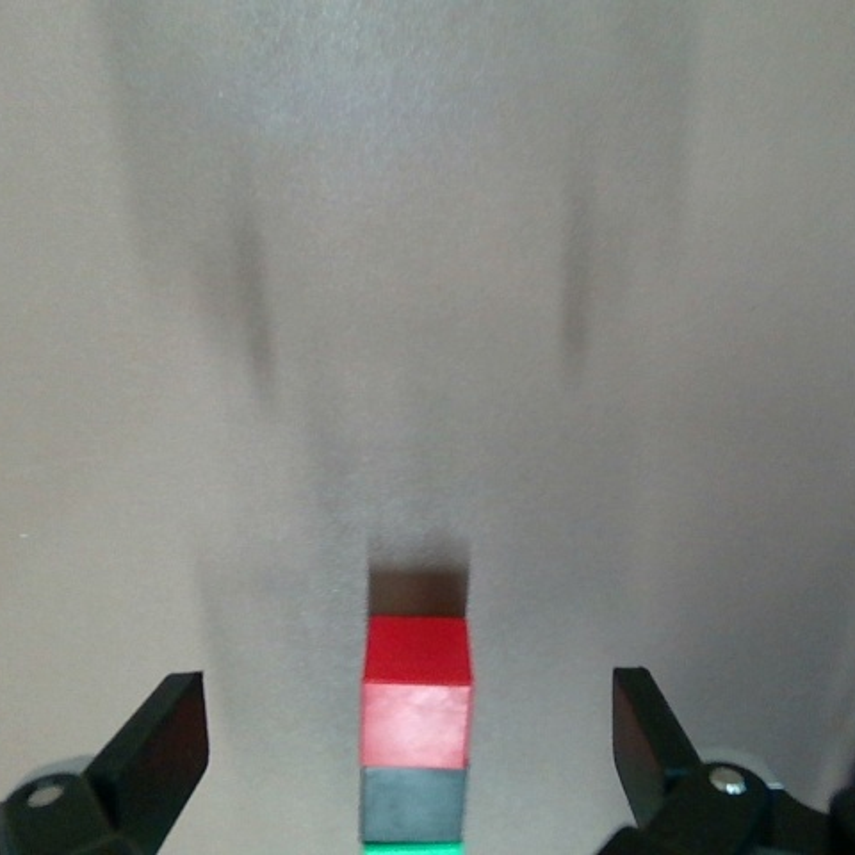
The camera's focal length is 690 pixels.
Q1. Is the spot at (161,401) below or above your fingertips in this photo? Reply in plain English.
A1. In the photo, the spot at (161,401) is above the fingertips.

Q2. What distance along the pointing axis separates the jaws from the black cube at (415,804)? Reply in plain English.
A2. Measured along the approach axis, the fingertips are short of the black cube at (415,804) by 5.2 centimeters.

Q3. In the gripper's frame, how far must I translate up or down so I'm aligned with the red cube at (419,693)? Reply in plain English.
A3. The up/down offset of the red cube at (419,693) from the tool axis, in gripper coordinates, is 2.6 centimeters down.

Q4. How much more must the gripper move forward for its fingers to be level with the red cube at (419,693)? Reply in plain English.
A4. Moving straight along its axis, the tool tip reaches the level of the red cube at (419,693) after 4.4 centimeters.

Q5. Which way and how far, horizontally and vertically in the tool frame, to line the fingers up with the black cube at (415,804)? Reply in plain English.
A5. In the tool frame, pointing the fingers straight at the black cube at (415,804) calls for a shift of 0.1 centimeters left and 6.9 centimeters down.

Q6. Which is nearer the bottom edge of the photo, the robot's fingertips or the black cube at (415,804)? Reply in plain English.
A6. The black cube at (415,804) is closer to the bottom edge than the robot's fingertips.

